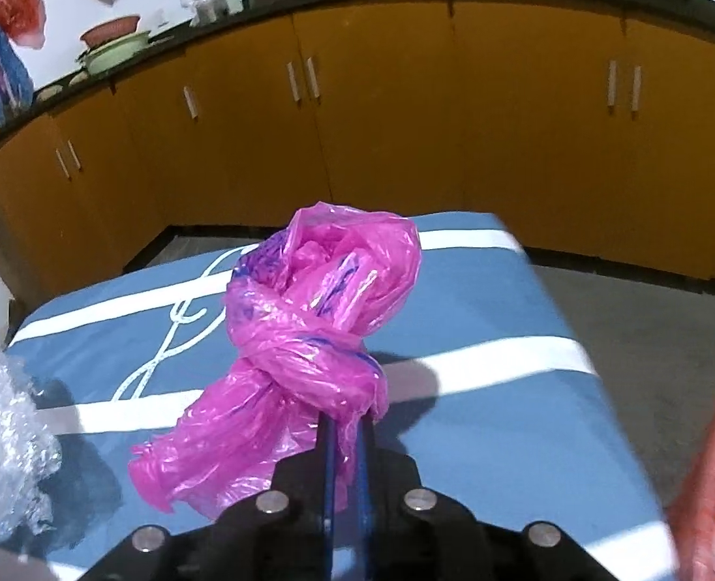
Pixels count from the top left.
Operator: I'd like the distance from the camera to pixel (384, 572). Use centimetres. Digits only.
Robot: 6.0
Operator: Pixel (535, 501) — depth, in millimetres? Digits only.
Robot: 159
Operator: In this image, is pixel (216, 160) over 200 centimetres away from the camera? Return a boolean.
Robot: False
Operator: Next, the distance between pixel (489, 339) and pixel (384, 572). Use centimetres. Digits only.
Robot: 19.7
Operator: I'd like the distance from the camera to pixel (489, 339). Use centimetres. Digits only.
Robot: 24.0
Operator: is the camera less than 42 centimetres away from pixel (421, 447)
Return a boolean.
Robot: True
